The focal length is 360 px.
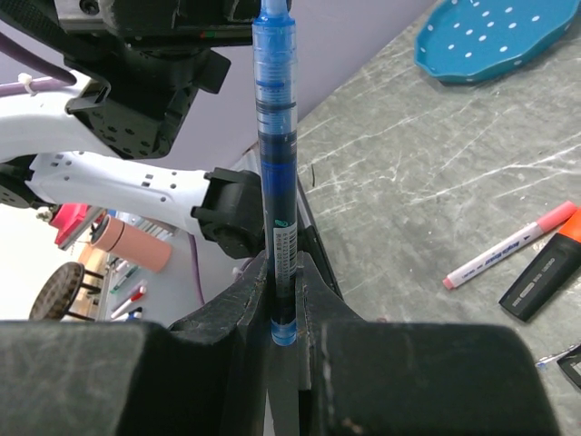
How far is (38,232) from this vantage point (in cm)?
217.4

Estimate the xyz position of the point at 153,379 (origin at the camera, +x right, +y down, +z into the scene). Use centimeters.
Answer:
(-1.3, 1.5, 3.3)

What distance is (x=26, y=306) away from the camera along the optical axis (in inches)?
78.59

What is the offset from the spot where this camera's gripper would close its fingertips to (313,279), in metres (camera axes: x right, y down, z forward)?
(0.010, 0.001, -0.041)

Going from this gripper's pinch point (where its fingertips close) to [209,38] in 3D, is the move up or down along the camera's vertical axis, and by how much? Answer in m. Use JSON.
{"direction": "up", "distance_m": 0.082}

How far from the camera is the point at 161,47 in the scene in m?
0.129

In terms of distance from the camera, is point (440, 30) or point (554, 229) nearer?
point (554, 229)

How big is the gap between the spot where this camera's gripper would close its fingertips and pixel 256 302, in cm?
6.0

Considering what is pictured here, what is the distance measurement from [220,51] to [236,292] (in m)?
0.568

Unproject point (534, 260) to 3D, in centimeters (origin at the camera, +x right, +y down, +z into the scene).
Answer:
(19.1, 3.5, 28.5)

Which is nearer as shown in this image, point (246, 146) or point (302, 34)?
point (302, 34)

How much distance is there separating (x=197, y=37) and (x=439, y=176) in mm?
334

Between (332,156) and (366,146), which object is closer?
(366,146)

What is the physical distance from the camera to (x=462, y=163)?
1.265 feet

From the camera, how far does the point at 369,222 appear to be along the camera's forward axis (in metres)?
0.430

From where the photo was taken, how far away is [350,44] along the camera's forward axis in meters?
0.607

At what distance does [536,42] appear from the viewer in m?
0.368

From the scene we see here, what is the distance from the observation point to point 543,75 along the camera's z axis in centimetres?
37.4

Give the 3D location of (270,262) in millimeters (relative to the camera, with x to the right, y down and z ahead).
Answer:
(-8, 14, 111)

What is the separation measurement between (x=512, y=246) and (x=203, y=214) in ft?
0.967

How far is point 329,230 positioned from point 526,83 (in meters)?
0.275

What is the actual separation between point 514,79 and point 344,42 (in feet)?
0.986

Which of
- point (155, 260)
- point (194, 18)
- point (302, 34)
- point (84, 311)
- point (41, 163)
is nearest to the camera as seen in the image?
point (194, 18)

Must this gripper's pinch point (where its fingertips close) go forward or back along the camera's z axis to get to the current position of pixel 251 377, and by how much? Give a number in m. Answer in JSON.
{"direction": "back", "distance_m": 0.082}

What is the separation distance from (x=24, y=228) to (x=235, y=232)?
236.6 centimetres

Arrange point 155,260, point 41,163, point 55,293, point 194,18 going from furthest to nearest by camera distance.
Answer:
1. point 55,293
2. point 155,260
3. point 41,163
4. point 194,18

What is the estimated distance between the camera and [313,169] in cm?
55.3
